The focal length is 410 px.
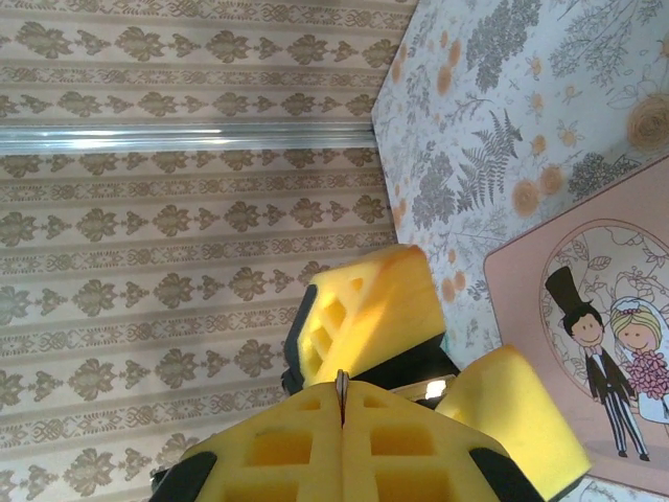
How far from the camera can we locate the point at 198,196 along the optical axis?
0.828 metres

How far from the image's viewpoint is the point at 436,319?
0.153 metres

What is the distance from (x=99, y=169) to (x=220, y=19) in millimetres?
393

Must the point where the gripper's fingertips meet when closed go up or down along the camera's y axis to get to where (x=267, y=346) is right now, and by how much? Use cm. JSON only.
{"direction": "down", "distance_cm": 14.3}

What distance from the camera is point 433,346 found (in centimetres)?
16.6

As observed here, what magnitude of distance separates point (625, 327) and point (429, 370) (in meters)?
0.151

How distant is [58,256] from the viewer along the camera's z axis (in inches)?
28.98

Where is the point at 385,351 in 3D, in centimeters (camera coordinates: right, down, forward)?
(1.7, 3.6, 14.7)

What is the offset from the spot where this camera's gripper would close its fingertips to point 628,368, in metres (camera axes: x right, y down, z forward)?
(0.173, 0.035, 0.148)

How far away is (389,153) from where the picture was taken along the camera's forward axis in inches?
31.47

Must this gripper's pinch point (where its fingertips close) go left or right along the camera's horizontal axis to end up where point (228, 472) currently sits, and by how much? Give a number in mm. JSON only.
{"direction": "left", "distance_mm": 17}

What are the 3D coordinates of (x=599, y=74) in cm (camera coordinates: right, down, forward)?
(22.0, -14.7, 33.8)

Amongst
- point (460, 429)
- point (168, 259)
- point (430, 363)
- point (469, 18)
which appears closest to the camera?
point (460, 429)

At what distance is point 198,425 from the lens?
0.694 meters

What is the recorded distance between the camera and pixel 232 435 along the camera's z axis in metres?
0.068

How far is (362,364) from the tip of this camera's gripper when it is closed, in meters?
0.052

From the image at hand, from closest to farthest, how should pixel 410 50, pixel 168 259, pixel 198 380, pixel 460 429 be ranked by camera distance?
pixel 460 429 → pixel 410 50 → pixel 198 380 → pixel 168 259

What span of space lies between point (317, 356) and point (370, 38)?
692mm

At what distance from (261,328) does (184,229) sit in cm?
24.9

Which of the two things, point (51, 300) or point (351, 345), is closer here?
point (351, 345)

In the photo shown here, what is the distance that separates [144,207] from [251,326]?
316 mm

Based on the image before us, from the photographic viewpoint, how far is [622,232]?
23.7 centimetres

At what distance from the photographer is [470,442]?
0.212 ft

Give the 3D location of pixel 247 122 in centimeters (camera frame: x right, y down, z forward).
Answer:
(-19.2, -27.1, 86.4)

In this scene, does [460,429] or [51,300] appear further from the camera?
[51,300]

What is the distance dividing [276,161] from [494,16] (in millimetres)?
536

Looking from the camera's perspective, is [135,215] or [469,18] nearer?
[469,18]
